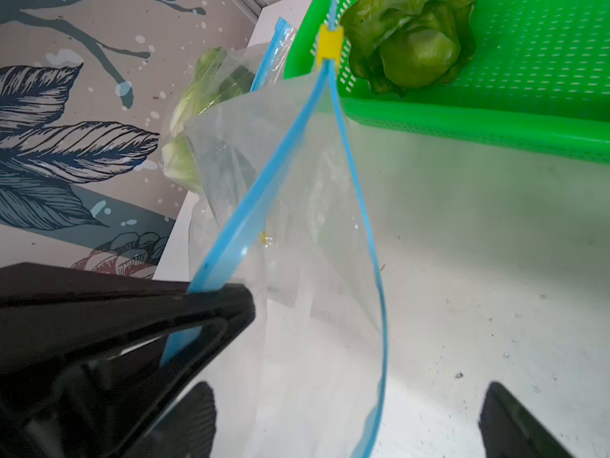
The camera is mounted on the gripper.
Would you say the spot at column 523, row 100 is behind the spot at column 75, row 82, depth-wise, from the camera's view? (Y/N)
N.
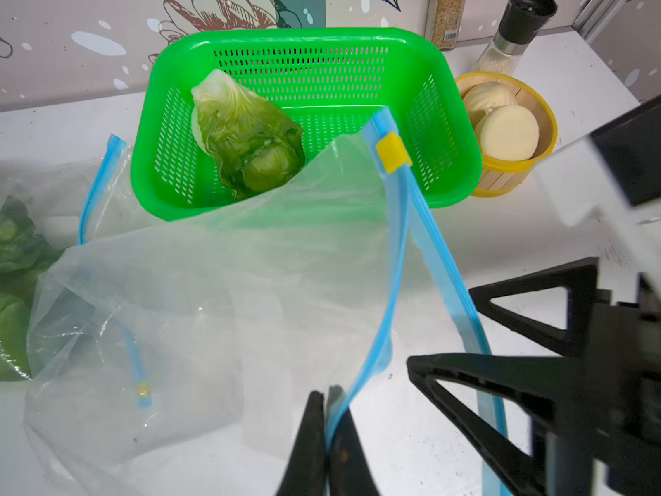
Would you say the spot at column 203, row 129 is behind the spot at column 424, row 118, depth-wise, from the camera's view? (Y/N)
N.
